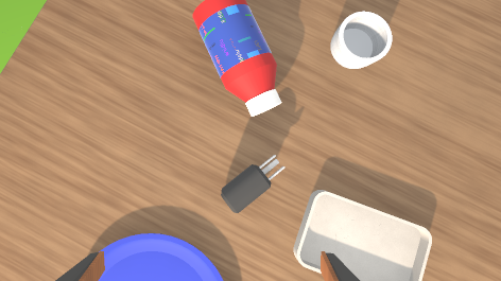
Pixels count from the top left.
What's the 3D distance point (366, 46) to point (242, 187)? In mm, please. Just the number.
188
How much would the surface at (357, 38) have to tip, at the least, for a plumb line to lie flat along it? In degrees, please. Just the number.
90
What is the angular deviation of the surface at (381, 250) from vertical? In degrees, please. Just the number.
90
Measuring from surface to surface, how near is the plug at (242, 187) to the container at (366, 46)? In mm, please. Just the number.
112
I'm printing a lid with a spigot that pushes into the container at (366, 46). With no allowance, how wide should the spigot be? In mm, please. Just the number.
41
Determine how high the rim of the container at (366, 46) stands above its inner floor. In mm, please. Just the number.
27
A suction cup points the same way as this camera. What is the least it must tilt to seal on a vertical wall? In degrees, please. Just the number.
85
